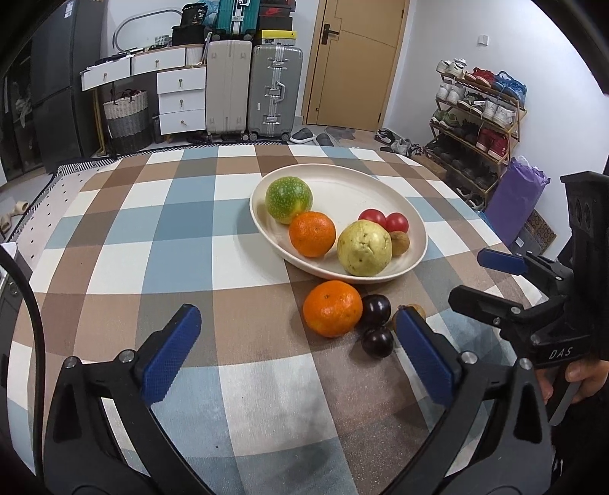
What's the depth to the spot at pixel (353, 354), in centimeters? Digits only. 17.7
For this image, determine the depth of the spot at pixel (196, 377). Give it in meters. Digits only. 0.143
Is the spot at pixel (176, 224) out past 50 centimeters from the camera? no
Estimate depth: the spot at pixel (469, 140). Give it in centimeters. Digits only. 128.2
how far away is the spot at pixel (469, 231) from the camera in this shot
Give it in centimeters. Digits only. 34.8
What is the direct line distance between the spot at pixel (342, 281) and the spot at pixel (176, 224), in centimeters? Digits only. 20.8
